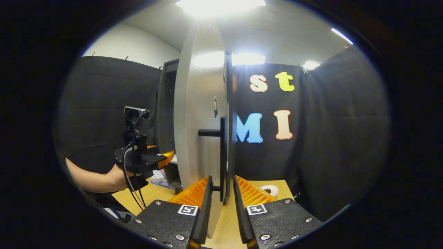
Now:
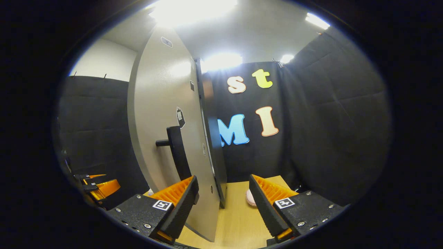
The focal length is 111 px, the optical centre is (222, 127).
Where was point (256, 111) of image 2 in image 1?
[275, 113]
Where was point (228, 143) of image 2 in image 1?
[241, 140]
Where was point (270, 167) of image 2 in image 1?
[277, 170]
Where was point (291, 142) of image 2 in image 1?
[302, 149]
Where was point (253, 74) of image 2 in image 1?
[276, 76]
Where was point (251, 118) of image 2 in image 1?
[268, 119]
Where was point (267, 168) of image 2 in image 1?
[273, 171]
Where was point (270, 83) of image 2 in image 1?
[292, 87]
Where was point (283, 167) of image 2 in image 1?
[289, 173]
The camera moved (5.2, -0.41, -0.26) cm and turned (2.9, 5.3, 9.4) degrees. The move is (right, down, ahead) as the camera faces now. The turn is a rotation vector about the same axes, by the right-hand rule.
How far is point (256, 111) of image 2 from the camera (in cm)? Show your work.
Match in image 1: (275, 113)
Lens distortion: too large to triangulate
Depth by eye ≈ 97.6 cm
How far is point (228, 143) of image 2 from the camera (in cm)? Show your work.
Match in image 1: (241, 140)
Lens distortion: small
Without the rotation = (241, 140) rotated by (-2.9, -5.3, -9.4) degrees = (233, 143)
Disparity in x = 233 - 228 = 5 px, too small to triangulate
Depth by eye ≈ 94.9 cm
